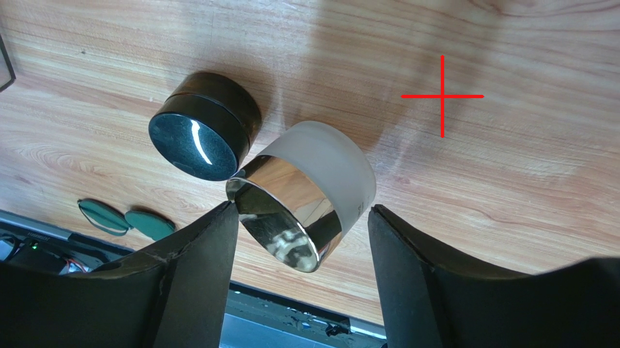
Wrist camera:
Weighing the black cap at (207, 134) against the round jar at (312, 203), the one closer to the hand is the round jar.
